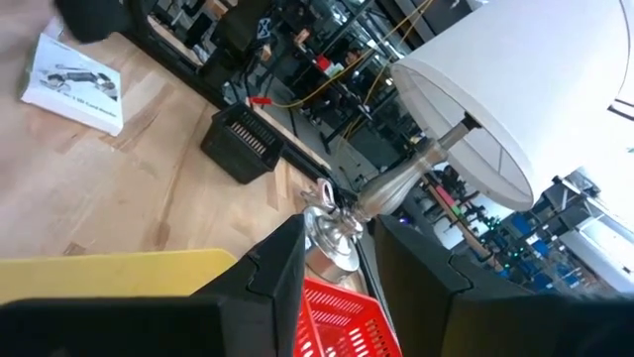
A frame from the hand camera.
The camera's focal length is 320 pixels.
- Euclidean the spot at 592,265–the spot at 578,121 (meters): 4.29
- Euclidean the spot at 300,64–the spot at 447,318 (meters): 4.11
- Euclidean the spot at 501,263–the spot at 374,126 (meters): 2.17
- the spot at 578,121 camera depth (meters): 0.35
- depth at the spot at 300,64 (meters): 3.92
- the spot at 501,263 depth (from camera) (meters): 3.54
